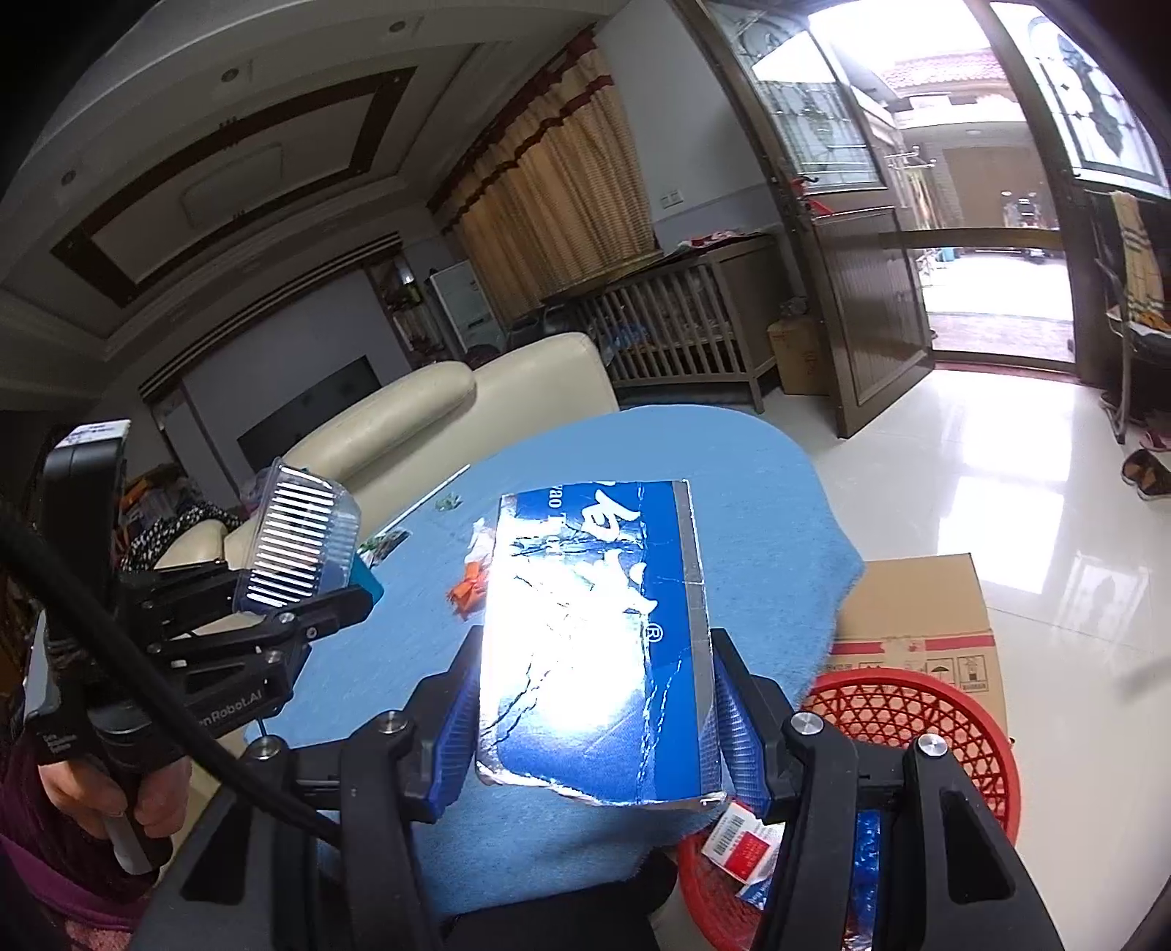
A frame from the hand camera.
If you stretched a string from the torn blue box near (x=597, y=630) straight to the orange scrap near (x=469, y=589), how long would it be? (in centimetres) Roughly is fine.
around 41 centimetres

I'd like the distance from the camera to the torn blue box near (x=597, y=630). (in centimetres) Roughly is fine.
around 11 centimetres

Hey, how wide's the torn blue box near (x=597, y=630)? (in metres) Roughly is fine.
around 0.06 metres

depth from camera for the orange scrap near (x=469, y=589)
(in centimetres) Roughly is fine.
around 48 centimetres

